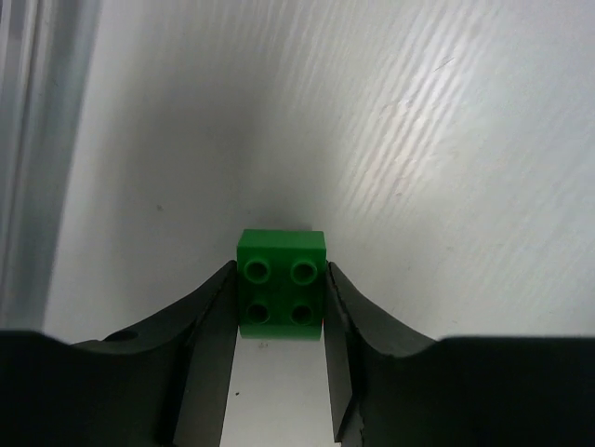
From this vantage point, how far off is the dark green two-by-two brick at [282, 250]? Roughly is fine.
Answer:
13 centimetres
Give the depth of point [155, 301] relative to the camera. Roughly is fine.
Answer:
17 centimetres
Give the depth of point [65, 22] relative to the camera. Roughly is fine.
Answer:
14 centimetres
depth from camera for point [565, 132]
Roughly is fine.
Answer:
14 centimetres
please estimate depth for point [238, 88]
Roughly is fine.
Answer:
14 centimetres
